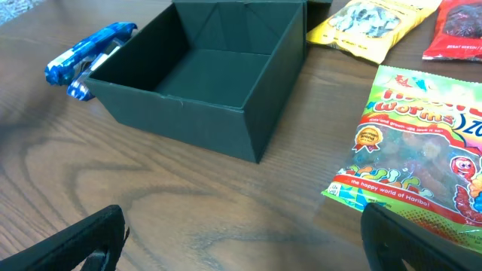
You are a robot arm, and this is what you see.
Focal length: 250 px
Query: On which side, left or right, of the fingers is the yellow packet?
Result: right
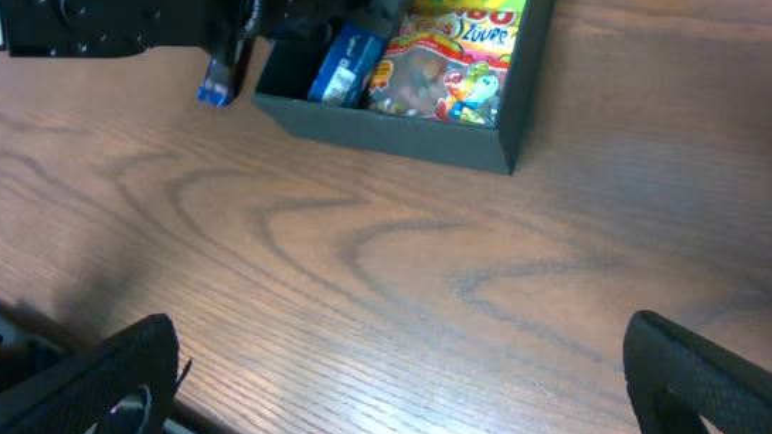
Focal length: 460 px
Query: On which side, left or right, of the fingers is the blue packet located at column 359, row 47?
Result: left
